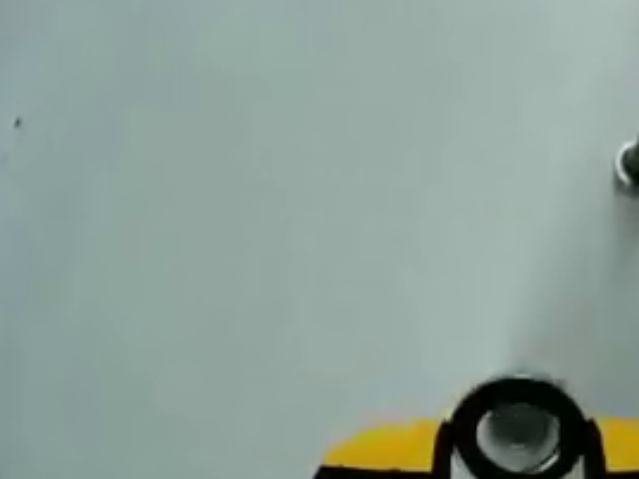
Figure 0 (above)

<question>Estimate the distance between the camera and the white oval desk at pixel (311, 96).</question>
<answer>26.3 cm</answer>
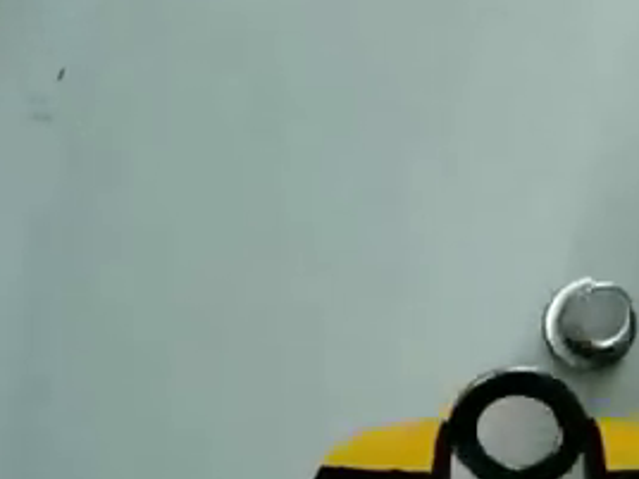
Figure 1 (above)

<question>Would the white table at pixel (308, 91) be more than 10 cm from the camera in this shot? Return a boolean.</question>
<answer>True</answer>
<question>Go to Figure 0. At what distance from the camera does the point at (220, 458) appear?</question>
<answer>23.7 cm</answer>
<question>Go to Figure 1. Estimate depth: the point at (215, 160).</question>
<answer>28.6 cm</answer>
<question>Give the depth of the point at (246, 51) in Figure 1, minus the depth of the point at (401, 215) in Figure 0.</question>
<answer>7.2 cm</answer>
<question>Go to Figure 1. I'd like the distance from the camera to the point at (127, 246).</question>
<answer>30.6 cm</answer>
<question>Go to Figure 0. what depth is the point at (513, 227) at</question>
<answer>20.3 cm</answer>
